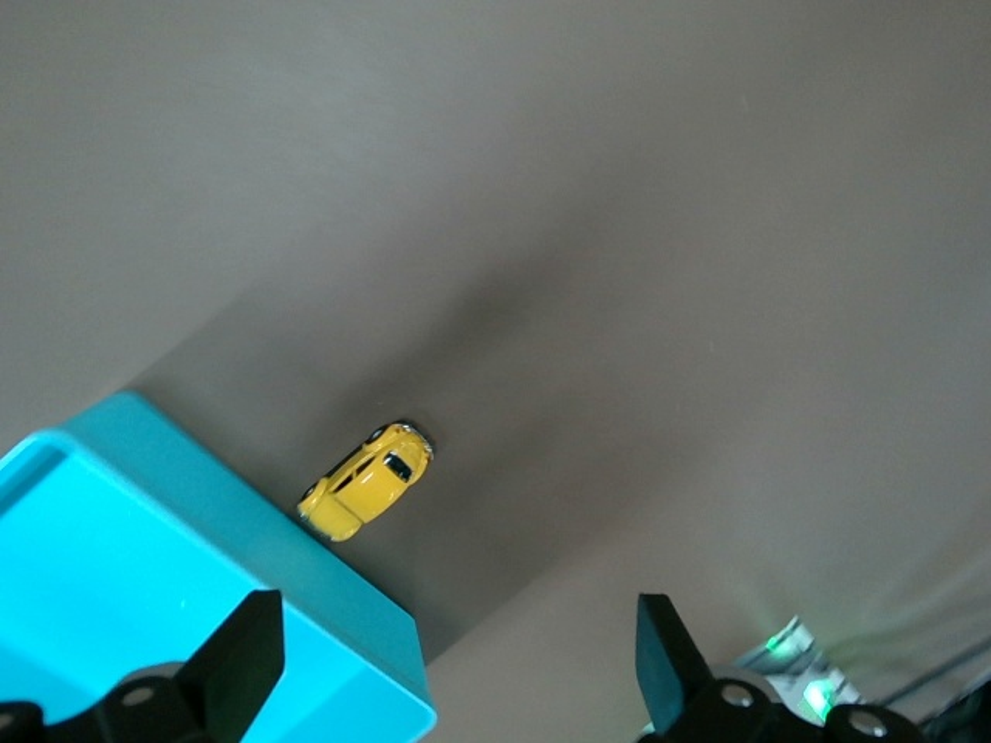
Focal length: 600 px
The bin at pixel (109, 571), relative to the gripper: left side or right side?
Left.

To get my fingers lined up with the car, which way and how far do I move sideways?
Left 3.4 inches.

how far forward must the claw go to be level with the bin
11.0 inches.

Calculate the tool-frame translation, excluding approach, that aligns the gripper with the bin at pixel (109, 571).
Left 11.4 inches, down 4.4 inches.

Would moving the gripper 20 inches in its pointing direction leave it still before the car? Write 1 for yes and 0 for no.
0

